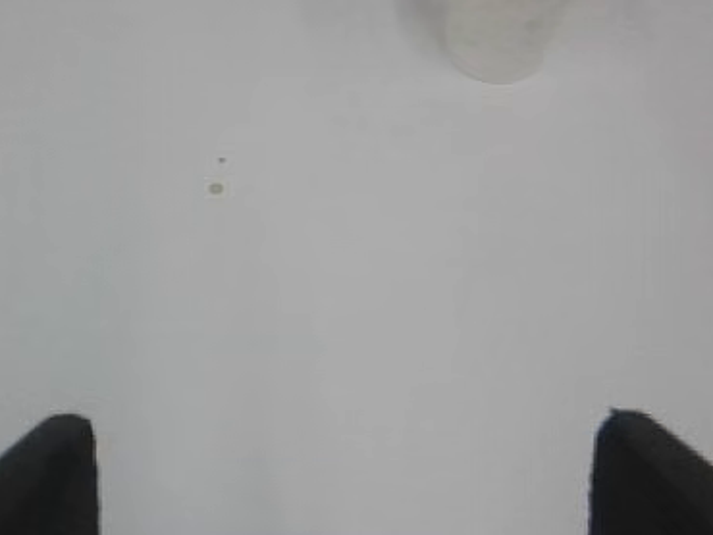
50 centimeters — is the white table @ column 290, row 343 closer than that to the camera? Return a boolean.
True

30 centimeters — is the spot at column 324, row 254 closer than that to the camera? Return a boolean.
False

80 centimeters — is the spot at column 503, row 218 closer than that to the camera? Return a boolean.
True

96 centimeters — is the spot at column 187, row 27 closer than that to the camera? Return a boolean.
True

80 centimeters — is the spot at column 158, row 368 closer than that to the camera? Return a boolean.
True

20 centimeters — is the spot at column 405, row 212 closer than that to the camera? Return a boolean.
False

